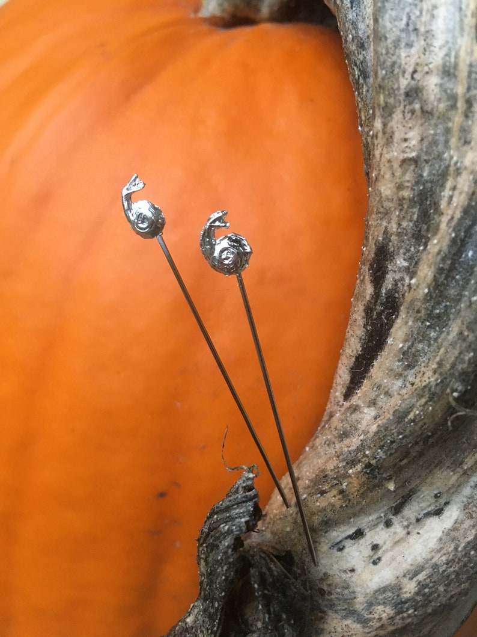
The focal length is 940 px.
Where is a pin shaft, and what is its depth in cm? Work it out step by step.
Location: (276, 414)
Edges: (238, 274), (314, 562)
Apparent span = √((314 - 238)² + (562 - 274)²) = 298 px
Actual span ≈ 3.8 cm
Distance from the camera = focal length × actual span / apparent span = 940 × 3.8 / 298 = 12.0 cm
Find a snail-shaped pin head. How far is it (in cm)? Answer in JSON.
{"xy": [142, 212], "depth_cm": 11.3}
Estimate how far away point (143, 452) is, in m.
0.140
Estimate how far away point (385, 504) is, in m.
0.124
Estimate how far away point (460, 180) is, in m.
0.113
